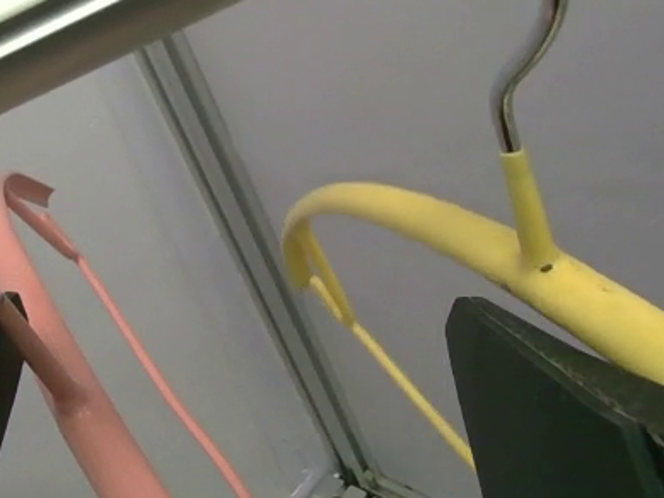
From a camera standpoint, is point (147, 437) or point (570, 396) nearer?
point (570, 396)

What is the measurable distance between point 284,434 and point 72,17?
0.636 meters

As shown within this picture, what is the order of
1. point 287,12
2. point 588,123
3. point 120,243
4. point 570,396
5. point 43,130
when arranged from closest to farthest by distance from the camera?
point 570,396, point 588,123, point 287,12, point 43,130, point 120,243

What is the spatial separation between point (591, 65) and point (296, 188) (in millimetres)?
253

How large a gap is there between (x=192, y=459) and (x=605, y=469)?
57.6cm

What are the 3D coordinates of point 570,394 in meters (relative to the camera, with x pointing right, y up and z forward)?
(0.030, -0.019, 0.099)

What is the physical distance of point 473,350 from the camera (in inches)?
5.49

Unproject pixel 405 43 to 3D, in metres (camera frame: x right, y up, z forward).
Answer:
(0.039, 0.112, 0.406)

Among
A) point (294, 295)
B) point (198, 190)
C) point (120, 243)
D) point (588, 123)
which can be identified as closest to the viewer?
point (588, 123)

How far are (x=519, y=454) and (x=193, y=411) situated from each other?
53.2 cm

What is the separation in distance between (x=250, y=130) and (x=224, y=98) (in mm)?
31

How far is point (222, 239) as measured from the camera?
614 millimetres

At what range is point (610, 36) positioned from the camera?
0.333 metres

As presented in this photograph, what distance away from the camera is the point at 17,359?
5.52 inches

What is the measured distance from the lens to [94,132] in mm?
522

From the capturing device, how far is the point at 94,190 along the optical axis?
52.8 centimetres

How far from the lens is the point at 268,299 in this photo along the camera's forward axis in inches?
25.14

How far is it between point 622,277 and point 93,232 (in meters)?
0.352

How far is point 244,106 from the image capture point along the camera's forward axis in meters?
0.534

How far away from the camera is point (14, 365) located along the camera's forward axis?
0.139m

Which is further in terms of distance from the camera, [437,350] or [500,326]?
[437,350]

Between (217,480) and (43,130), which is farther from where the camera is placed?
(217,480)

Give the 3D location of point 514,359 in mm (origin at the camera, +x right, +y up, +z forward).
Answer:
(28, -17, 119)
